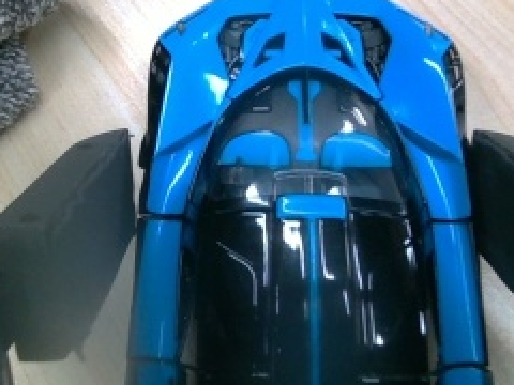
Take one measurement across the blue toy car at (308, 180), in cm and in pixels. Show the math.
Actual span ≈ 5.6 cm
Opposite edges: (144, 180), (465, 180)
Span in the image = 465 − 144 = 321 px
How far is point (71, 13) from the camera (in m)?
0.135
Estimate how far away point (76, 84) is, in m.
0.127
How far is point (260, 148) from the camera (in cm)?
8.2
